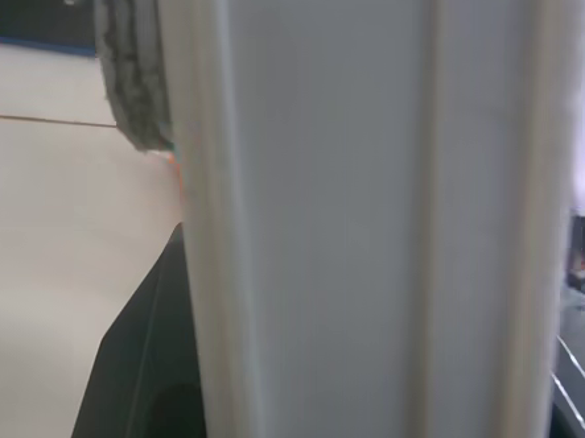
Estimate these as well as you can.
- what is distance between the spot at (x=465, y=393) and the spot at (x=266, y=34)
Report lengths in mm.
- Roughly 43 millimeters.
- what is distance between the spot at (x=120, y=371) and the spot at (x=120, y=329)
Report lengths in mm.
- Roughly 6 millimeters.
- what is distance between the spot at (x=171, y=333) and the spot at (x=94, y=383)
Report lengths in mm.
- Roughly 10 millimeters.
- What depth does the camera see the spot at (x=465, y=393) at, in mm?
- Roughly 58 millimeters.
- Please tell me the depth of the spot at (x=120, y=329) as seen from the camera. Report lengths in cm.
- Roughly 6.4 centimeters.
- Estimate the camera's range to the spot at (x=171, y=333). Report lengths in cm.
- Roughly 6.2 centimeters.
